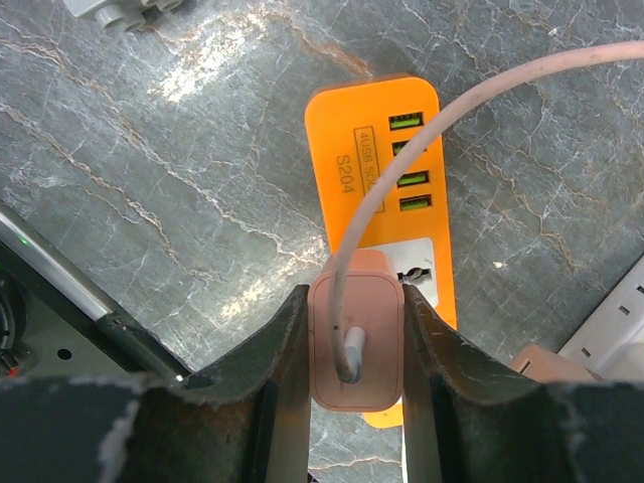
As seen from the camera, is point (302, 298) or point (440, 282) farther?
point (440, 282)

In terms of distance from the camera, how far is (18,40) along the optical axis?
0.174 meters

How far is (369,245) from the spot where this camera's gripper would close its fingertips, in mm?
31

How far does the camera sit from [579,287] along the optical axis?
21.6 cm

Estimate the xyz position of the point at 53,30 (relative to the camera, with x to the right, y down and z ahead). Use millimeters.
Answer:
(-100, -79, 173)

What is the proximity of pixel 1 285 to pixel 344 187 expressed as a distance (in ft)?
0.510

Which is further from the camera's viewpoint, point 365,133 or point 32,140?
point 32,140

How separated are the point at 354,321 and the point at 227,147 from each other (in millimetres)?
100

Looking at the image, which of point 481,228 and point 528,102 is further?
point 481,228

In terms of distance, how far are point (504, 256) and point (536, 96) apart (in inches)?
3.00

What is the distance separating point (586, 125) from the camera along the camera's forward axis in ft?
0.607

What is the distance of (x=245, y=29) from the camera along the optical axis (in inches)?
6.77

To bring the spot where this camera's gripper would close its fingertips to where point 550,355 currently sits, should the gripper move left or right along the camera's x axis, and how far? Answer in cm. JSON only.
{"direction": "right", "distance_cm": 9.0}

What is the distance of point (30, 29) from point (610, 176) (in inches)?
9.88

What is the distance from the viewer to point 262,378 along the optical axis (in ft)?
0.252

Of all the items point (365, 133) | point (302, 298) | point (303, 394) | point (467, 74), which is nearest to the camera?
point (303, 394)

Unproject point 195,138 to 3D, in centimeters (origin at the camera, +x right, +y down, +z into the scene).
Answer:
(-5.2, -4.3, 18.8)

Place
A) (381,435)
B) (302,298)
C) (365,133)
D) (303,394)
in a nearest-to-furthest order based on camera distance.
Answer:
1. (303,394)
2. (302,298)
3. (365,133)
4. (381,435)

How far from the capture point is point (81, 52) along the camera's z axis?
0.175 m

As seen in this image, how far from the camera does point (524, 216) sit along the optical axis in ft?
0.661

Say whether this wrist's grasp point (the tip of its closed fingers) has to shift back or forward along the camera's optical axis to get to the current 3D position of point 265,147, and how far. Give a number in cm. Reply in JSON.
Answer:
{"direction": "forward", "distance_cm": 4.0}

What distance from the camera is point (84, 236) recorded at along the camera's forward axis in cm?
20.4

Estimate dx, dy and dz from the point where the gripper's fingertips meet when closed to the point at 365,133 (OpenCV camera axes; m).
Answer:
(0.004, -0.058, 0.007)

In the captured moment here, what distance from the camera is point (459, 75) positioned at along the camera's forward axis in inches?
7.00

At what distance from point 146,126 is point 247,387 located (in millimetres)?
146

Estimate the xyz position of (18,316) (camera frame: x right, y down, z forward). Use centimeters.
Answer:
(-13.4, 3.3, 20.5)
